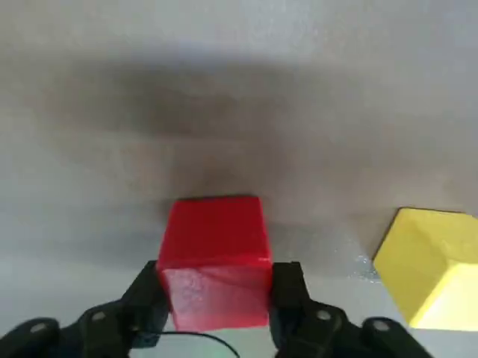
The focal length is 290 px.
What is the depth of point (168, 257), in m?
0.117
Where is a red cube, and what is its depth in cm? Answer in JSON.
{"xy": [216, 246], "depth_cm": 12.3}
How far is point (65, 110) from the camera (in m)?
0.137
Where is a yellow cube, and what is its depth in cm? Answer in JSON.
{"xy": [429, 265], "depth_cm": 14.6}
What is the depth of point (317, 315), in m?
0.098
